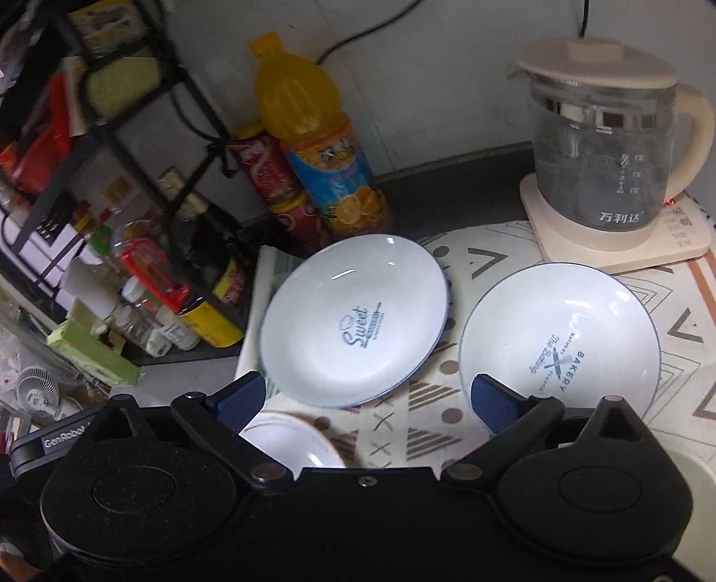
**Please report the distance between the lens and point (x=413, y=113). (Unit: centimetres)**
35.7 centimetres.

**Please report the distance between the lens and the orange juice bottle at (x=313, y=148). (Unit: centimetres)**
30.2 centimetres.

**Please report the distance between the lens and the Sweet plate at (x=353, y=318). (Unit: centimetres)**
35.7 centimetres.

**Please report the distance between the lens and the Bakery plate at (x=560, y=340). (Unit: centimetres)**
25.3 centimetres.

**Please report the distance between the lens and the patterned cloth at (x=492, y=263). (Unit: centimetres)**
32.7 centimetres.

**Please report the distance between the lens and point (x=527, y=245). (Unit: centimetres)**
32.5 centimetres.

